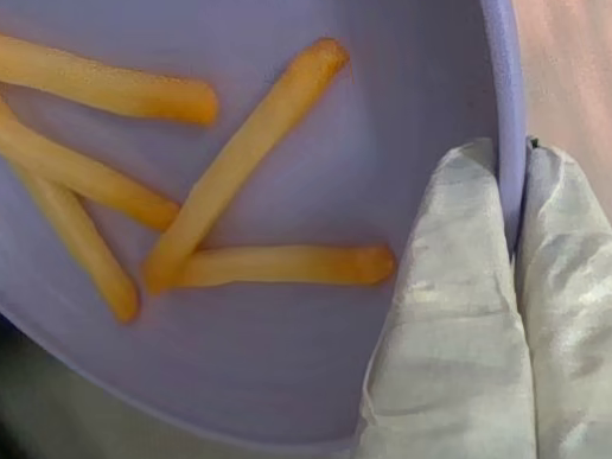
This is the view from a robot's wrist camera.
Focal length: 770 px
The estimated depth of the spot at pixel (x=556, y=119) from the camera is 31 cm.
Seen from the camera, of the spot at pixel (x=196, y=132) and the spot at pixel (x=593, y=21) the further one is the spot at pixel (x=593, y=21).
Given the spot at pixel (x=600, y=50) and the spot at pixel (x=119, y=4), the farther one from the lens is the spot at pixel (x=600, y=50).
Depth comparison of the spot at pixel (x=56, y=123) and the spot at pixel (x=600, y=52): the farther is the spot at pixel (x=600, y=52).
